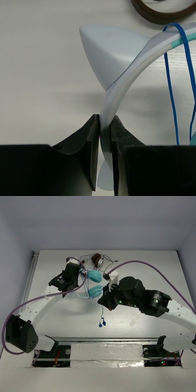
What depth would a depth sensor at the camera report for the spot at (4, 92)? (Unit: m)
0.360
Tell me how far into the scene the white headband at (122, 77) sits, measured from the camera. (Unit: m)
0.105
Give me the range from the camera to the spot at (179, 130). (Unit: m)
0.290
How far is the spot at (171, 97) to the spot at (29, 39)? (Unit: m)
0.309
